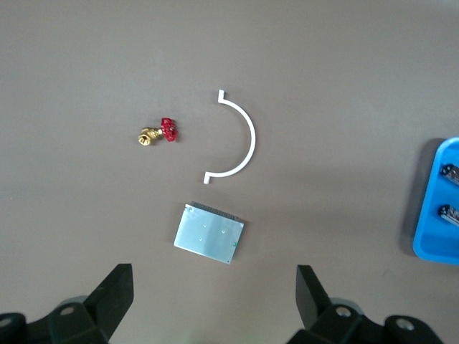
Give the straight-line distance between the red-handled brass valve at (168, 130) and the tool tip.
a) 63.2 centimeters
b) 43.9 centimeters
b

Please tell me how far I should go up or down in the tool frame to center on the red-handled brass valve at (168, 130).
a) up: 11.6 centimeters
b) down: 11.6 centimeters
a

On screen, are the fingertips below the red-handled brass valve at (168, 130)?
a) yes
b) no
a

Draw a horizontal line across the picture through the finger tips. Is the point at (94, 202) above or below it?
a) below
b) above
b

